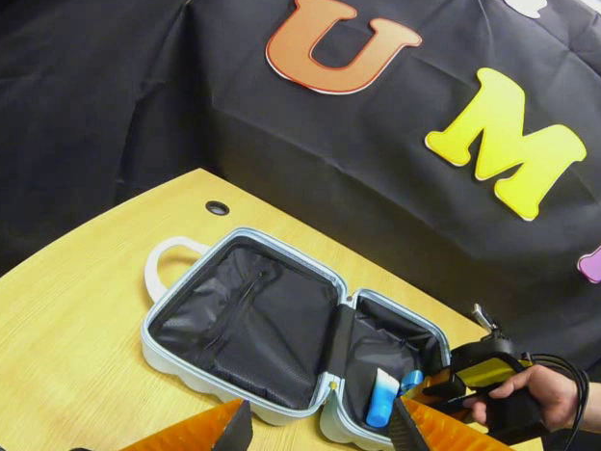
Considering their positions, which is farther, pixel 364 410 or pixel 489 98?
pixel 489 98

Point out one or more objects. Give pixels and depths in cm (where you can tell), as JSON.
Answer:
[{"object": "bottle", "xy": [412, 381]}, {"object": "wooden table", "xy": [54, 341]}, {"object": "suitcase", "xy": [255, 337], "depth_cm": 33.7}]

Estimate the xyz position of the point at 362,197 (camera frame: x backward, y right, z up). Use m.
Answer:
(-0.703, 0.143, 0.078)

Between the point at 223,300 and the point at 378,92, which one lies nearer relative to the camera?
the point at 223,300

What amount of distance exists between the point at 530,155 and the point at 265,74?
0.64 m

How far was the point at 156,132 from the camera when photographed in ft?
2.36

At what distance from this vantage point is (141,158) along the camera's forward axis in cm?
74.6

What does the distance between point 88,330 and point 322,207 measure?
0.58 meters

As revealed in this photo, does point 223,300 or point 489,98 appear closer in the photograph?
point 223,300

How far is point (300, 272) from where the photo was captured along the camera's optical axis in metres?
0.50

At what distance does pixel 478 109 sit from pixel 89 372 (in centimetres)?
83.6

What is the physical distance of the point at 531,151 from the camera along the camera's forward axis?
1.796ft

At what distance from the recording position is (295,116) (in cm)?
66.3

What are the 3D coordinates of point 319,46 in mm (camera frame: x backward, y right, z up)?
(-585, 28, 469)

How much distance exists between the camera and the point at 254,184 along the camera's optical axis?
75.3cm

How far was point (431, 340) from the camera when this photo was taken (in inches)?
19.56

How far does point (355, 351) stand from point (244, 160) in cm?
55.1

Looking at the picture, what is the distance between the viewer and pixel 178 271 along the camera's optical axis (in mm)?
441
